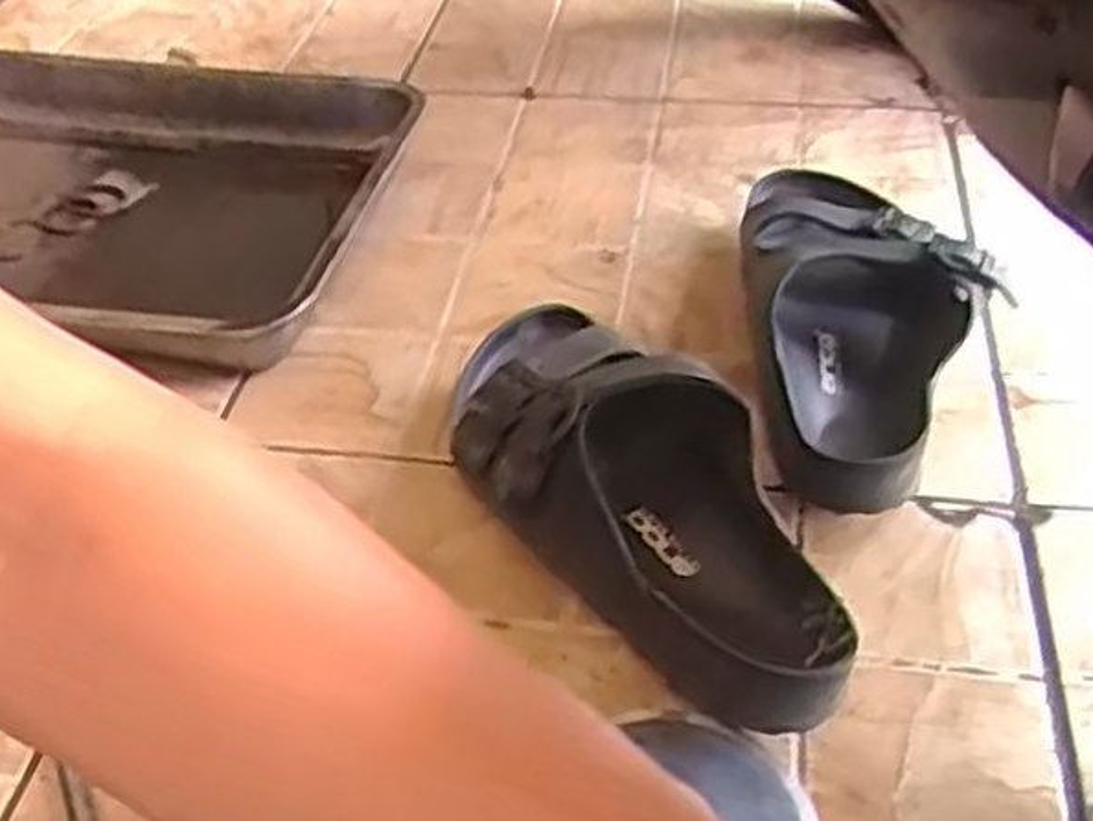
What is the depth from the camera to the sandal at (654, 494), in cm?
56.0
